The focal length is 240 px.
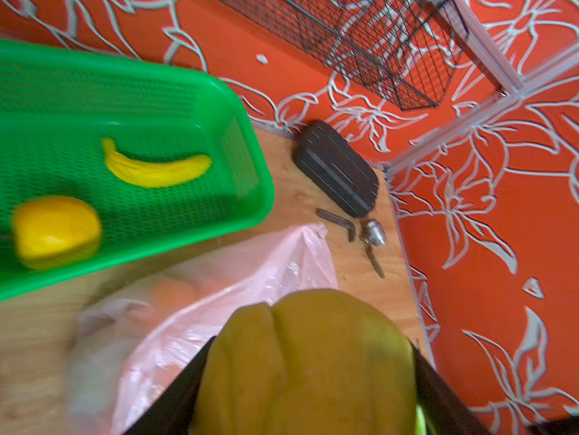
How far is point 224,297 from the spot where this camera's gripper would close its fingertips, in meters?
0.197

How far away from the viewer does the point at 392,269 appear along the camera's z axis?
671 millimetres

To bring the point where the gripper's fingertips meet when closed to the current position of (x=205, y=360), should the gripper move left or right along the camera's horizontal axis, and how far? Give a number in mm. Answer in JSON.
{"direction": "left", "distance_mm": 33}

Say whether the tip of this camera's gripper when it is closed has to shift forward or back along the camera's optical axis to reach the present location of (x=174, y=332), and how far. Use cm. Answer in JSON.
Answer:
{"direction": "forward", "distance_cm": 15.9}

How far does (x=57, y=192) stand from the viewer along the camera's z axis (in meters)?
0.348

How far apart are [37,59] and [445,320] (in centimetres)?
96.0

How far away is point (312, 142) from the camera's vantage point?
0.566 meters

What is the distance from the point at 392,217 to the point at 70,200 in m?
0.738

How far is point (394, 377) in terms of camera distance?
0.222 ft

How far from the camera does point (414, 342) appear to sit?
62.1 cm

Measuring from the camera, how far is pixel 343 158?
23.92 inches

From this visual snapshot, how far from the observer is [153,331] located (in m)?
0.251

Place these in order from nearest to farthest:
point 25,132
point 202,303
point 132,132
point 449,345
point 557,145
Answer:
point 202,303
point 25,132
point 132,132
point 557,145
point 449,345

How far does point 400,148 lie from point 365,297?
1.584ft

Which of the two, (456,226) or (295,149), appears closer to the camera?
(295,149)

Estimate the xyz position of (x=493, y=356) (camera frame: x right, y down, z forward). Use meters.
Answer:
(0.514, 0.326, 0.586)

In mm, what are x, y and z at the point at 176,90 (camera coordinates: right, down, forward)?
(-189, -200, 418)

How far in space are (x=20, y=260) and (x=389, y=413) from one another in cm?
37.6

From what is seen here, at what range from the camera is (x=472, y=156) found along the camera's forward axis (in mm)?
652

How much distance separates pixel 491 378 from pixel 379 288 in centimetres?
34.5

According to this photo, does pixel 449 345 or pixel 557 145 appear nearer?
pixel 557 145

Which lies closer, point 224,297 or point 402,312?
point 224,297

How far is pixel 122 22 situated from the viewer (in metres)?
0.397

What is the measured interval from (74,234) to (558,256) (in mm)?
857

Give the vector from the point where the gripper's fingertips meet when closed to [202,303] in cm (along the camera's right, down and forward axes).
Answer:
(-9.6, 3.6, 16.9)

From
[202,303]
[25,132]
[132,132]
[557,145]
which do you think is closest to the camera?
[202,303]

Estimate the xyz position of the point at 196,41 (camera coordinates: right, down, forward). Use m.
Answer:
(-0.162, -0.289, 0.432)
